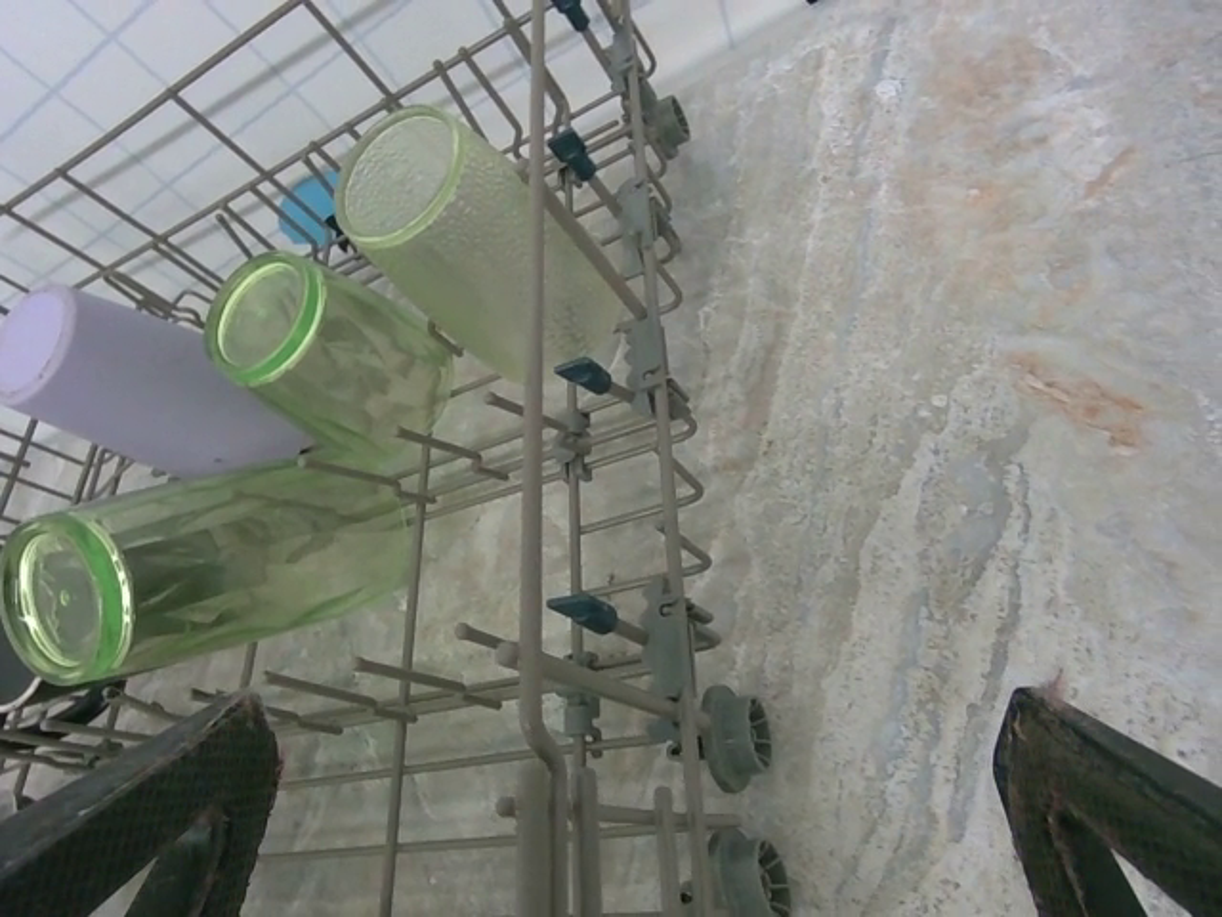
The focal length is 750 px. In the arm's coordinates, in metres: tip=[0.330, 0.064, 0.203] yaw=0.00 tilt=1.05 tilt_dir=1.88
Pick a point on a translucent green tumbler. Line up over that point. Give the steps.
Translucent green tumbler: at (155, 577)
Spot straight below the gripper: (912, 822)
Error right in the picture ≈ -0.215 m
Error up in the picture ≈ 0.075 m
Picture right, in the arm's axes = (cos(yaw), sin(yaw)) = (cos(0.00), sin(0.00)) = (1.000, 0.000)
Picture up, in the arm's axes = (-sin(yaw), cos(yaw)) = (0.000, 1.000)
Move = error right × picture right + error up × picture up = -0.215 × (1.000, 0.000) + 0.075 × (0.000, 1.000) = (-0.215, 0.075) m
Goal = tip + move = (0.330, 0.064) + (-0.215, 0.075) = (0.115, 0.139) m
Distance to move = √((-0.215)² + 0.075²) = 0.228 m
Lined up already (within 0.02 m)? 0.228 ≥ 0.02, so no
